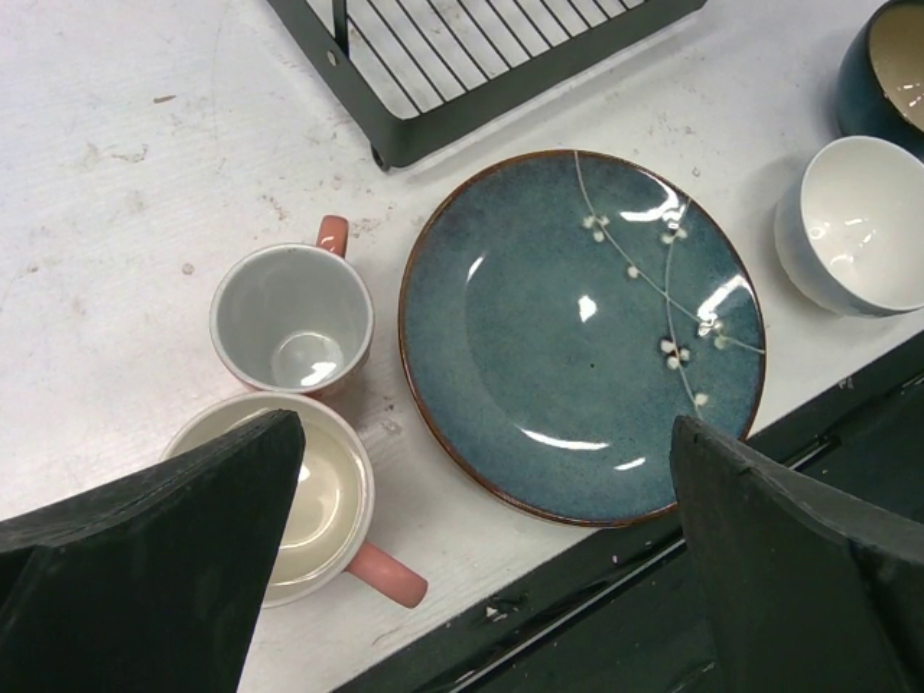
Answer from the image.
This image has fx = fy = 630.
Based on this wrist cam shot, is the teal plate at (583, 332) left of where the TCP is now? no
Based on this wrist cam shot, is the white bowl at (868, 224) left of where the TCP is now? no
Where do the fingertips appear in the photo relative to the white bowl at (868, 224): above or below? below
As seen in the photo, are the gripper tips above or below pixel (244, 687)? above
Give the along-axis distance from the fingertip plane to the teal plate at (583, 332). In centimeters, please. 15.7 centimeters
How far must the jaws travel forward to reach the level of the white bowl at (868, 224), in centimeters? 26.3 centimeters
